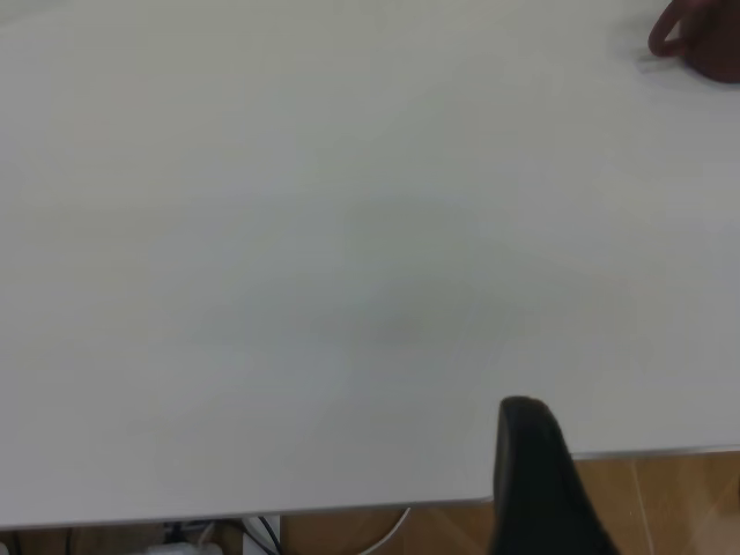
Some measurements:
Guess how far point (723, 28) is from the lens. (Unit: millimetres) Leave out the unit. 540
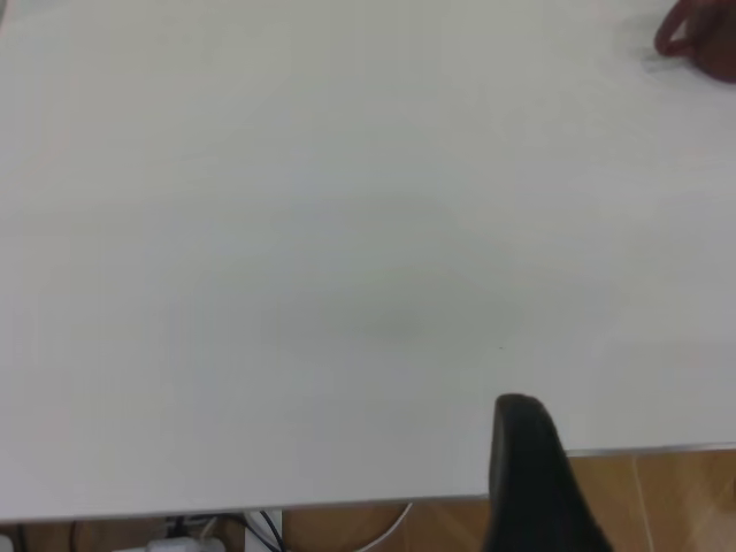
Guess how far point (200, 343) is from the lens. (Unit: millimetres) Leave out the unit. 496
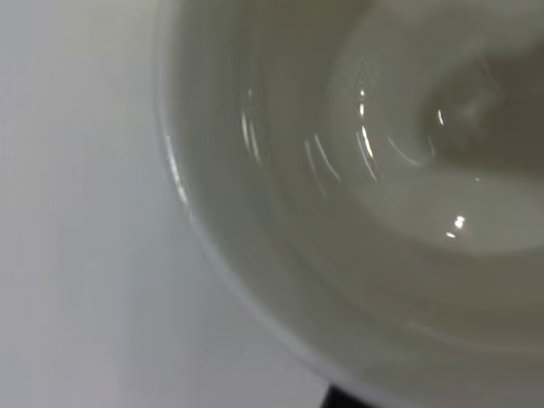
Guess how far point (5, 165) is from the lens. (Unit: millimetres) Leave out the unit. 246
